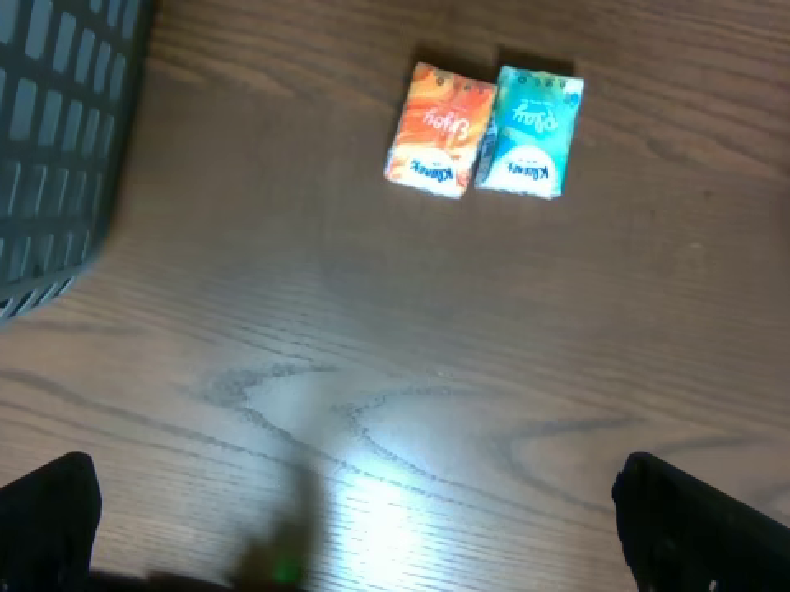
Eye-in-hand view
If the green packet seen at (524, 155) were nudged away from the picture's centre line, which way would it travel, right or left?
right
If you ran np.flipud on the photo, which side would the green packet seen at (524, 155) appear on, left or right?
right
